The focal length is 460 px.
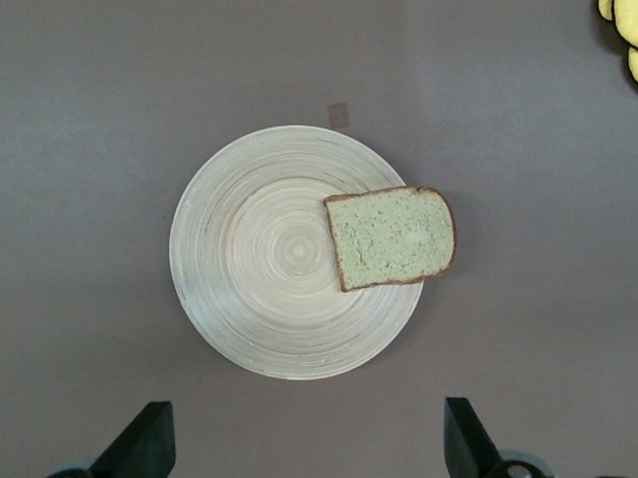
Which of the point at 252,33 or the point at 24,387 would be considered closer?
the point at 252,33

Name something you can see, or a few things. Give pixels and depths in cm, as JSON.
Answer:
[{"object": "plate", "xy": [284, 301], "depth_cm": 57.4}]

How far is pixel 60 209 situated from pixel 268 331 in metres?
0.30

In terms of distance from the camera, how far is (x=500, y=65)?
0.54 metres

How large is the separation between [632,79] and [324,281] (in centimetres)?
44.5

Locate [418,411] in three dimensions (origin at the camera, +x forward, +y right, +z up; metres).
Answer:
(0.587, 0.129, -0.223)

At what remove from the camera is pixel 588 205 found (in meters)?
0.55

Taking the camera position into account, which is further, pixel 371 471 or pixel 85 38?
pixel 371 471

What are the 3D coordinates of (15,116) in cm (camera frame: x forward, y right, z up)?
(57.3, -37.1, 15.1)

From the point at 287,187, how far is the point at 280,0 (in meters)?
0.22

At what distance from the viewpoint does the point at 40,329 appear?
1.970 ft

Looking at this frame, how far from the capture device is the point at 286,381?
1.954 ft

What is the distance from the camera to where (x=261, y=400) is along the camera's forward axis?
59.9cm

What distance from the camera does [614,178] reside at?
53.9 centimetres

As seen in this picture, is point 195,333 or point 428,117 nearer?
point 428,117

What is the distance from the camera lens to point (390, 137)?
55.5cm

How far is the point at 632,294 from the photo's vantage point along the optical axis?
1.811 ft

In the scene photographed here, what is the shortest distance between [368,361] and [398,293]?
109 mm
